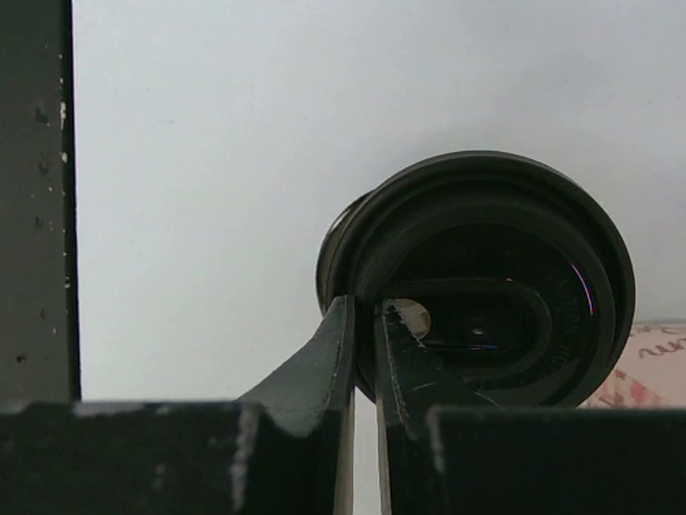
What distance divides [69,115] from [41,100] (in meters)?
0.017

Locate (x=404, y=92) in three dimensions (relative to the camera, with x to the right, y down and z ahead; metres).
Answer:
(0.037, -0.099, 0.317)

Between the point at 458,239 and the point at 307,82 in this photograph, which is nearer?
the point at 458,239

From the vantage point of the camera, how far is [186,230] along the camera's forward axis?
33.2cm

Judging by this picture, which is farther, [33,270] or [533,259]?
[33,270]

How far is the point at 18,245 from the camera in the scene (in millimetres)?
332

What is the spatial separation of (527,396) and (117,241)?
0.270m

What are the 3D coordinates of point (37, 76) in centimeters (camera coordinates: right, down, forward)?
(-17.8, -10.6, 31.8)

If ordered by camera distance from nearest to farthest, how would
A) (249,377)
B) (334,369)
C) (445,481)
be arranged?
(445,481)
(334,369)
(249,377)

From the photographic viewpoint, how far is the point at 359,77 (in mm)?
317

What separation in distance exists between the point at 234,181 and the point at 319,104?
0.069 m

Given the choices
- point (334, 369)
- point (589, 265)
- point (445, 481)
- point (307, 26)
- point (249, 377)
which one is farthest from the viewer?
point (249, 377)

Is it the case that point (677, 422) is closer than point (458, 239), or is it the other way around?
point (677, 422)

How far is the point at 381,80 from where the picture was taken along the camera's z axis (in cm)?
31.7

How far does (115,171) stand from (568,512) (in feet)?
1.113

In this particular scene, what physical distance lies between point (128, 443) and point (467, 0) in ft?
1.087

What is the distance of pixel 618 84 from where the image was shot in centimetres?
31.3

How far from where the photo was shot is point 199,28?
31.5 cm

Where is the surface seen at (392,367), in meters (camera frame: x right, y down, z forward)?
(0.009, 0.019, 0.094)

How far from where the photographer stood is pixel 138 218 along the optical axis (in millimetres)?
331

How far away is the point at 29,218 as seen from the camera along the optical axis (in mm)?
329

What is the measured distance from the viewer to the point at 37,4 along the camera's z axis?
0.312 meters
